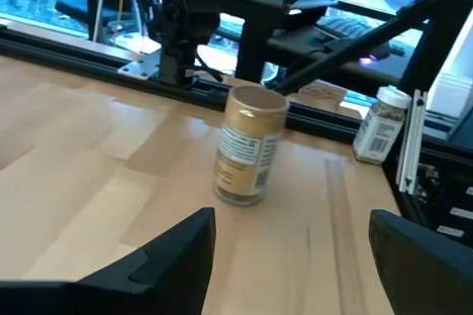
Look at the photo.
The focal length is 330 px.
Prompt: If the lid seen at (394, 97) slid steadily leftward across the picture while the tan-lidded jar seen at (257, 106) stayed put, would their side-to-side gap shrink at first?
Response: yes

Prompt: Does the tan-lidded jar fail to be farther from the camera than the lid?
Response: yes

Prompt: In the camera's image, would moving the tan-lidded jar straight to the left head it toward the lid?
Response: no

